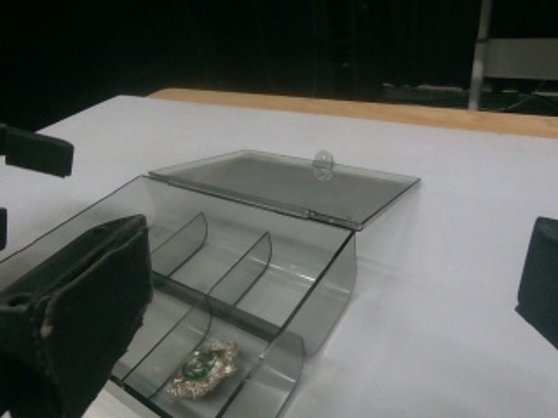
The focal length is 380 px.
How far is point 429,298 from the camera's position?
21.1 centimetres

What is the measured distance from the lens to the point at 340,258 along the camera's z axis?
19.0 centimetres

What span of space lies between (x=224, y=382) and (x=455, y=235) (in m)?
0.17

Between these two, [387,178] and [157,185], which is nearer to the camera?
[157,185]

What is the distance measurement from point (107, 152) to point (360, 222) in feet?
1.20

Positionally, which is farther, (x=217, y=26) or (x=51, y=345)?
(x=217, y=26)

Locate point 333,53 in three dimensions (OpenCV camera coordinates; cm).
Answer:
(23.8, -67.4, 162.4)

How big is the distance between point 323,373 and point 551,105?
2.06 meters

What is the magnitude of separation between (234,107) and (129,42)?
0.78 metres

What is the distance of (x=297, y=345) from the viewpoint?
6.82 inches

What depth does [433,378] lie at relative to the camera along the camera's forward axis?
6.83 inches

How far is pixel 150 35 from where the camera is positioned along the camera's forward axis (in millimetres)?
1199

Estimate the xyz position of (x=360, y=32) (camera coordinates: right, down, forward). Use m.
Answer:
(0.358, -0.780, 1.648)

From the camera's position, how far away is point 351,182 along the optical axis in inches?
12.47

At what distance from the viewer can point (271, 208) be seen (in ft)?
0.77

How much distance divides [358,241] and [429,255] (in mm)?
48

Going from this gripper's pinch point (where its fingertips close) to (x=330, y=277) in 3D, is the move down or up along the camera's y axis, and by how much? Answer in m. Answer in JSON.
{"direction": "down", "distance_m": 0.028}

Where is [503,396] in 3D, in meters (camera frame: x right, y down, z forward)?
(0.099, 0.083, 0.162)

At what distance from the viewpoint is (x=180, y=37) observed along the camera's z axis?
52.56 inches

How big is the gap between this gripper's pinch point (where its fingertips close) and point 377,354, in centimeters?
10.8

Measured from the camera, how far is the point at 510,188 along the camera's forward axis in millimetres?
279

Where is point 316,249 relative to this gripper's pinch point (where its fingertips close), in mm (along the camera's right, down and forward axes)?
(9, 19, 120)

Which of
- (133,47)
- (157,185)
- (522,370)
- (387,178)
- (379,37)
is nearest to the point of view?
(522,370)

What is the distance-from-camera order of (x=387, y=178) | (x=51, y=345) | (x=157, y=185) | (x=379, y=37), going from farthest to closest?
(x=379, y=37) → (x=387, y=178) → (x=157, y=185) → (x=51, y=345)

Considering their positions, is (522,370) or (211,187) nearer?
(522,370)

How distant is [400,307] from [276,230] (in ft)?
0.29

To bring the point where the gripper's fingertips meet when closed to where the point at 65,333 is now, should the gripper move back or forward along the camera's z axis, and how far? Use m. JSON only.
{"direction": "back", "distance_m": 0.052}
